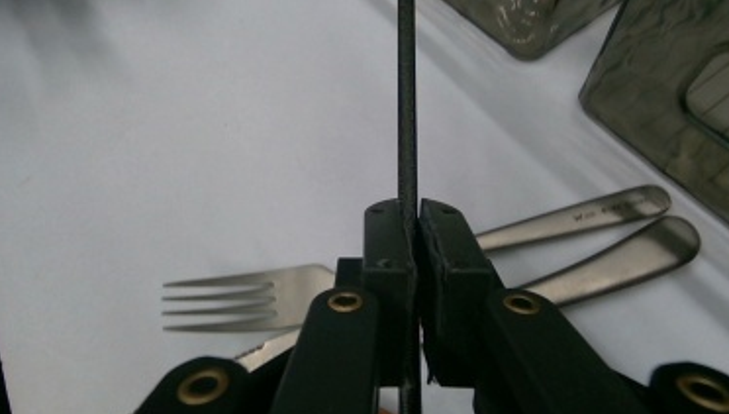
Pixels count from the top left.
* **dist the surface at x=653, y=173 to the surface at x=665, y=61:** 4.8 centimeters.
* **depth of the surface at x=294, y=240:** 17.9 centimeters.
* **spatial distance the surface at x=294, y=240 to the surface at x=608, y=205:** 12.5 centimeters.
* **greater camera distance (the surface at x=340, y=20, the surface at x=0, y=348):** The surface at x=340, y=20.
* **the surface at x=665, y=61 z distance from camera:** 13.7 centimeters.
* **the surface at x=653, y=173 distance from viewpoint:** 16.7 centimeters.
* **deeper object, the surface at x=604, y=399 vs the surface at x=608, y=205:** The surface at x=608, y=205.
